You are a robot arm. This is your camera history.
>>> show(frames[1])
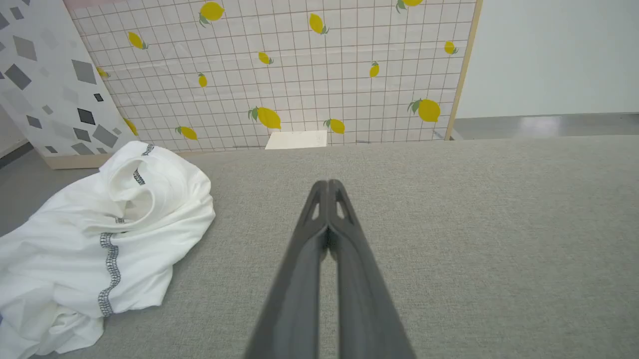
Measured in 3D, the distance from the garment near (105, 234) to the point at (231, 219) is 0.119 meters.
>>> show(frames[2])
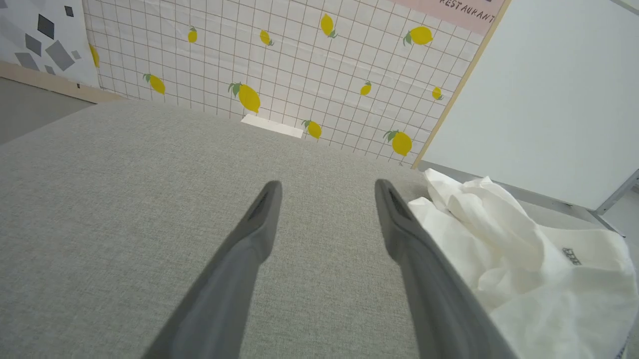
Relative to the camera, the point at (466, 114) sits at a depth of 1.037 meters.
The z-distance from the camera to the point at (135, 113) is 0.343 meters.
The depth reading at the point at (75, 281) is 0.151 meters.
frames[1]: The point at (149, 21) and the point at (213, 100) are 0.292 meters apart.
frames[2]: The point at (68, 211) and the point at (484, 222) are 0.395 meters apart.
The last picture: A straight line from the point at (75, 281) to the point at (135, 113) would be 0.267 meters long.
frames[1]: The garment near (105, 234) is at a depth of 0.204 meters.
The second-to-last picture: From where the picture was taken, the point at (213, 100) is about 0.878 meters away.
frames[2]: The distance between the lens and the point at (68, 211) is 0.189 meters.
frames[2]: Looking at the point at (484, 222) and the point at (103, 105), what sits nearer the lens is the point at (484, 222).
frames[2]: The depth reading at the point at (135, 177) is 0.236 meters.
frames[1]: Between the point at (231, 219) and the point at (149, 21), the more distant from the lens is the point at (149, 21).
